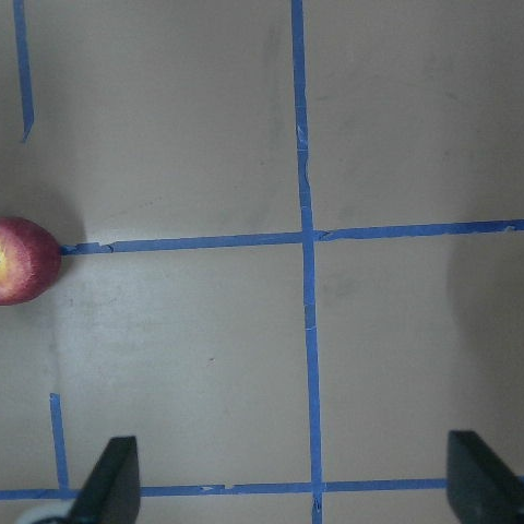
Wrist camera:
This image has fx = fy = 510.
(1) Starting from the middle of the photo, should the arm slide right or left to touch the apple?
Solution: Left
(2) Would you agree or disagree with calling it a mistake to say the apple is left of the gripper from the camera's view?
Solution: Disagree
